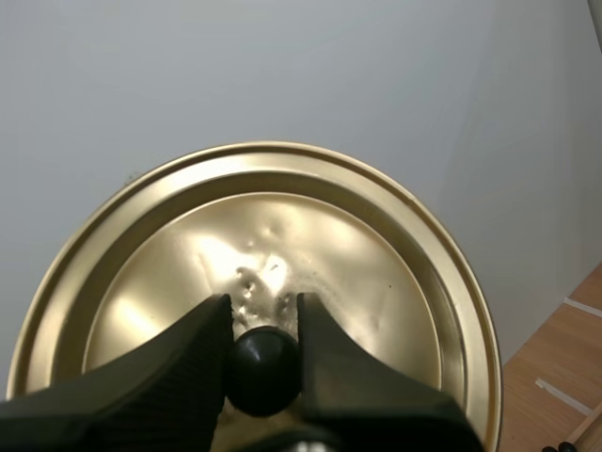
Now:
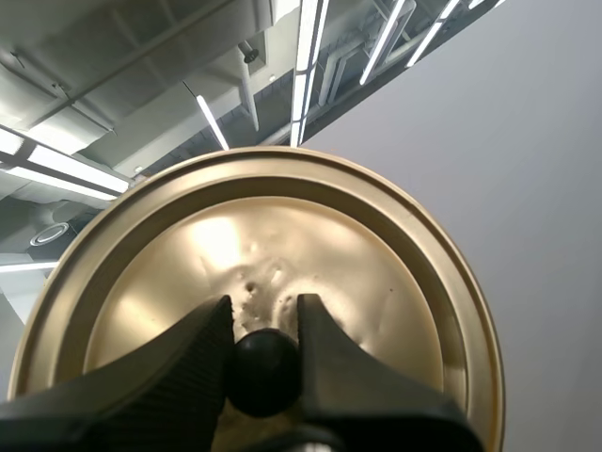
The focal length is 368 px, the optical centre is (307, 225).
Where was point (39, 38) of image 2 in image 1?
out of view
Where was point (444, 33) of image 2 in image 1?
out of view
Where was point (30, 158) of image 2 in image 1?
out of view
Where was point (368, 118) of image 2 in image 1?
out of view
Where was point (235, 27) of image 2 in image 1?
out of view
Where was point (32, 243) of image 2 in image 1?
out of view
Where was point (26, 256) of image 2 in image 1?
out of view
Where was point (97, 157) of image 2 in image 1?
out of view
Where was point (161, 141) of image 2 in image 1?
out of view
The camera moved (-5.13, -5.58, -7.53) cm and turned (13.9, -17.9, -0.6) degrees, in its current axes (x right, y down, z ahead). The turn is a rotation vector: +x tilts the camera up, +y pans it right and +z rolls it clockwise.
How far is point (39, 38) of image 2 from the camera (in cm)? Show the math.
Same point in image 1: out of view, so can't triangulate
Estimated depth ≈ 157.1 cm
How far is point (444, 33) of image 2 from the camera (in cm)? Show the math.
Same point in image 1: out of view, so can't triangulate
Estimated depth ≈ 466.3 cm
